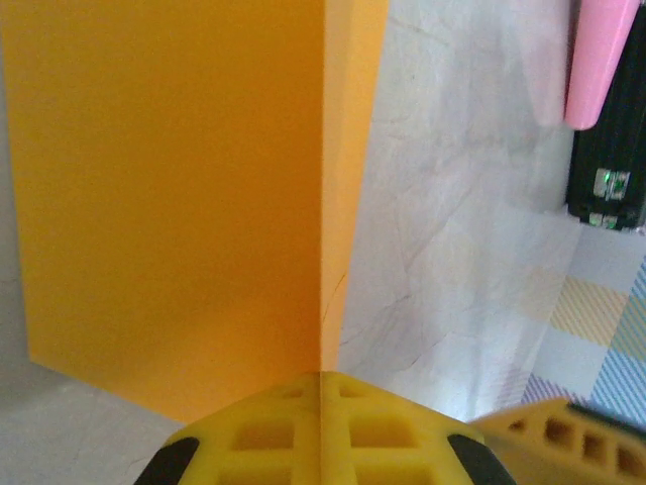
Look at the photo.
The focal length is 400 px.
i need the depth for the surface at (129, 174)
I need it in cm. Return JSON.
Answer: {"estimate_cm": 7.6}
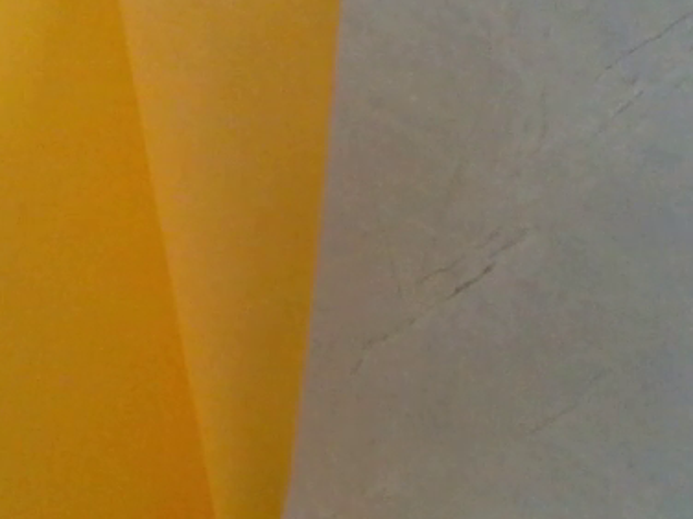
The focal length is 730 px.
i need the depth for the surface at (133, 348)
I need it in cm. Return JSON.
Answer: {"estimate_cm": 13.2}
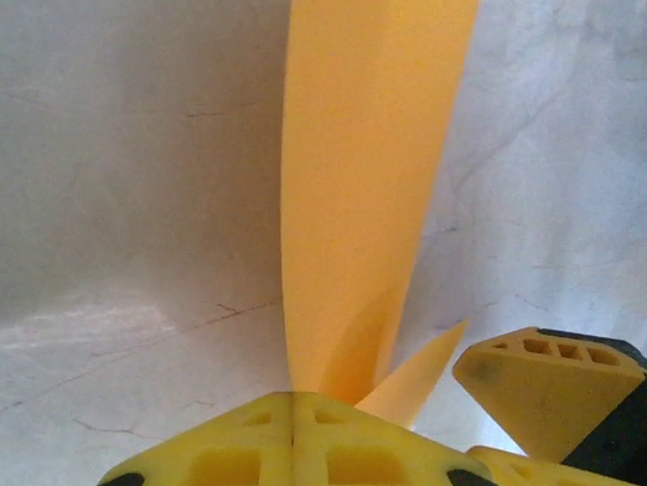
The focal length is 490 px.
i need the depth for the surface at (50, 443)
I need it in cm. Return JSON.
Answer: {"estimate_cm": 10.6}
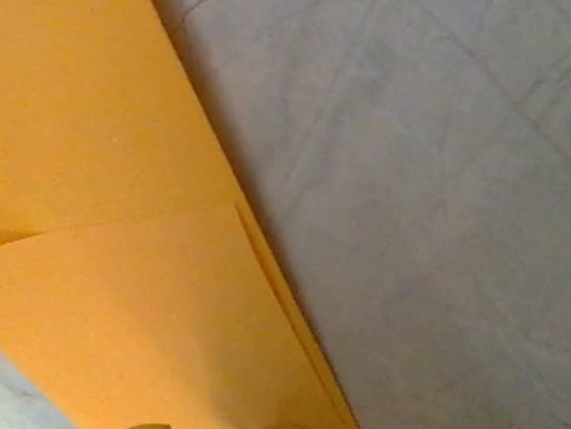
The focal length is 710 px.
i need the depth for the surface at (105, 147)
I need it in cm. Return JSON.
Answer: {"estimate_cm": 8.6}
